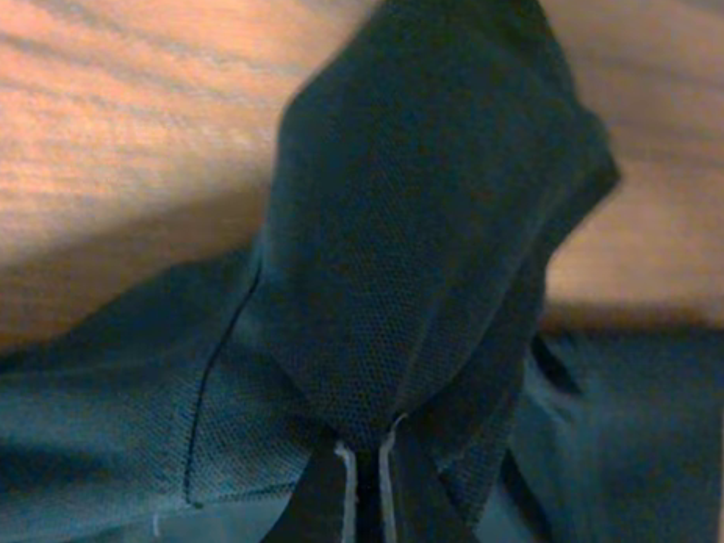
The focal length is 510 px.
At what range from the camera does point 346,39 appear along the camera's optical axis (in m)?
0.175

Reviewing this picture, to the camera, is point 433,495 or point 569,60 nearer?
point 433,495

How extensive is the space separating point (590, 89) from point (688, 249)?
7.1 centimetres

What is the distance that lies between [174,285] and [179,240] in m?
0.017

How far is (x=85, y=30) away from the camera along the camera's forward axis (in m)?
0.173

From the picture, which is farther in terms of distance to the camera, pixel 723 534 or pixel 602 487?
pixel 723 534

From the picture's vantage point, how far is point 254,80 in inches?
6.95

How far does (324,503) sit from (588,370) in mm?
137

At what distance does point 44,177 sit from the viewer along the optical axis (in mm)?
180

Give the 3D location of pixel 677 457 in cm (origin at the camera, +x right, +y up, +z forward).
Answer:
(12.1, -7.2, 19.2)

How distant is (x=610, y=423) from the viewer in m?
0.181

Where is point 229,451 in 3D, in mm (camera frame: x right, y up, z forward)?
(-28, -38, 106)

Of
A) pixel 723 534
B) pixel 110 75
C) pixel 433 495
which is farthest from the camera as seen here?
pixel 723 534

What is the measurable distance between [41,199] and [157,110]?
2.09 inches

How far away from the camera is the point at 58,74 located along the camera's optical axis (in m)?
0.175

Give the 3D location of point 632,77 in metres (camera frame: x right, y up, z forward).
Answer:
(0.097, 0.069, 0.180)

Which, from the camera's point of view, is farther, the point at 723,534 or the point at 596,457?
the point at 723,534

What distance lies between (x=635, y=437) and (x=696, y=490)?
0.135ft

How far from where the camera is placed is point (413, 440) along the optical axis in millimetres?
84

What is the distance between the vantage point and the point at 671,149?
0.604 ft

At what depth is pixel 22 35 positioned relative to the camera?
172 millimetres

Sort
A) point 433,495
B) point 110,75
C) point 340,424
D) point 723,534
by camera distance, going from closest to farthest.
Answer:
point 433,495
point 340,424
point 110,75
point 723,534

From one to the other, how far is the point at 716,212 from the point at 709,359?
0.180 feet
